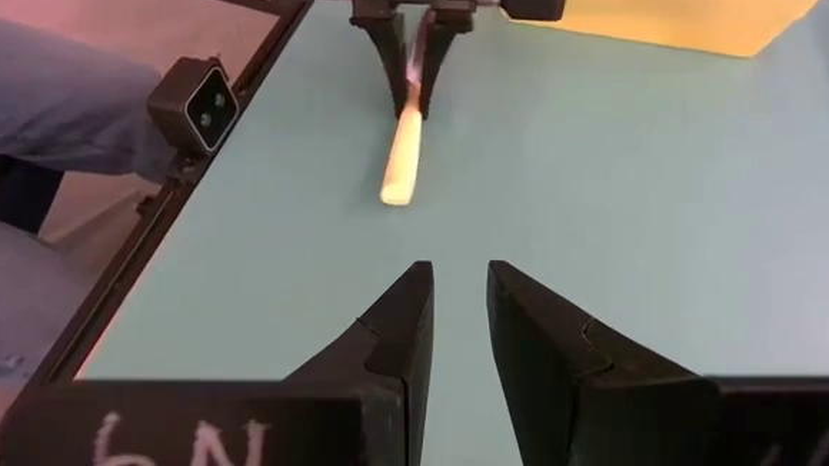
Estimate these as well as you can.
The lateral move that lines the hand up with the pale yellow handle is 1.1 in to the left.
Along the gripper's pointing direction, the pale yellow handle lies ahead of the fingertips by 7.1 in.
